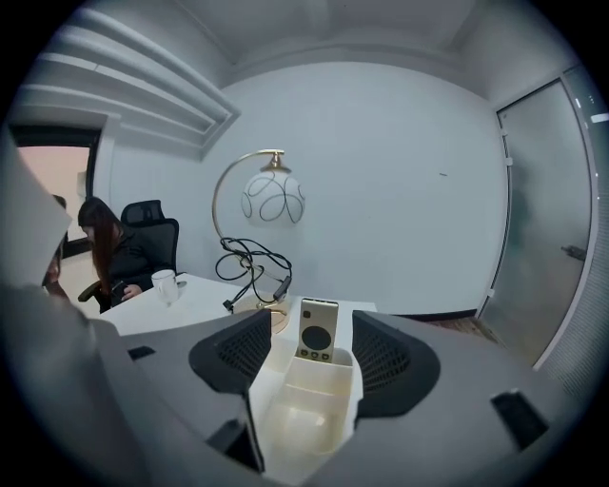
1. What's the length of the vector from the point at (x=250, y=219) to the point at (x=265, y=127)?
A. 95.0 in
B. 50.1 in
B.
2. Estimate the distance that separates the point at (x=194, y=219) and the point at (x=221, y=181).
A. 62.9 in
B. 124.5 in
A.
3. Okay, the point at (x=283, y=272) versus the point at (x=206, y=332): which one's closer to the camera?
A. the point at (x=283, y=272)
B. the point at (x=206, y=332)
B.
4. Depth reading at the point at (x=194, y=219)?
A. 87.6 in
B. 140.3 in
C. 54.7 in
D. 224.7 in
C.
